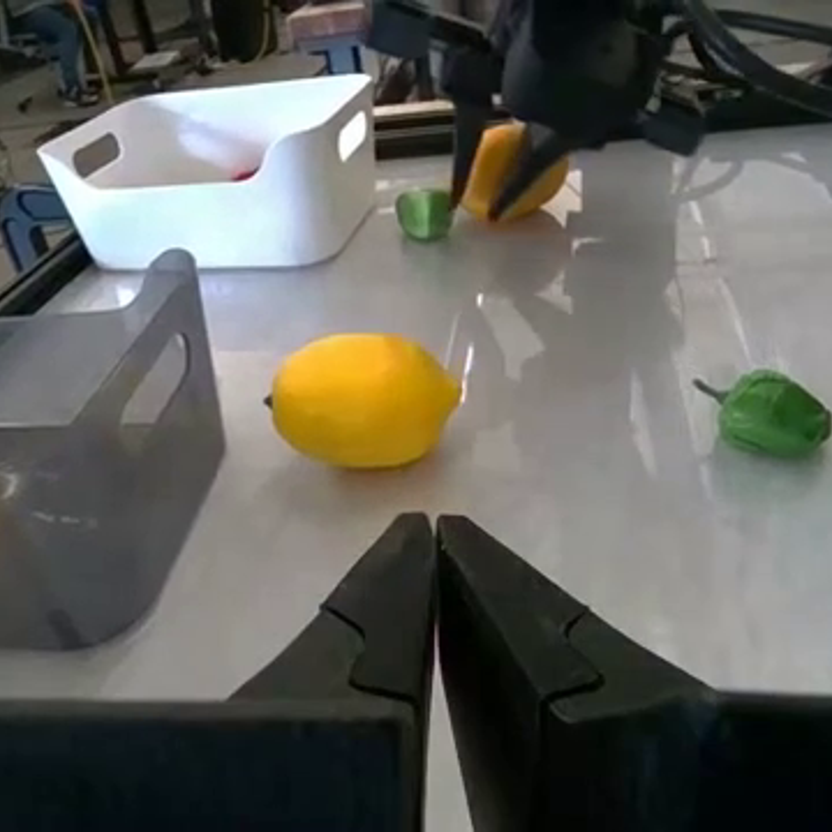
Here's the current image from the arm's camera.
1. Can I get the width of the lemon at x=368, y=394? In centimeters, please. Roughly is fine.
5
2. What is the true length of the lemon at x=368, y=394, not its size in pixels? In centimeters, please. Roughly is fine.
7
3. What's the 3D distance the lemon at x=368, y=394 to the grey basket at x=3, y=555? In centimeters, please. Roughly is fine.
13
4. How do the grey basket and the lemon at x=368, y=394 compare, which is closer to the camera?
grey basket
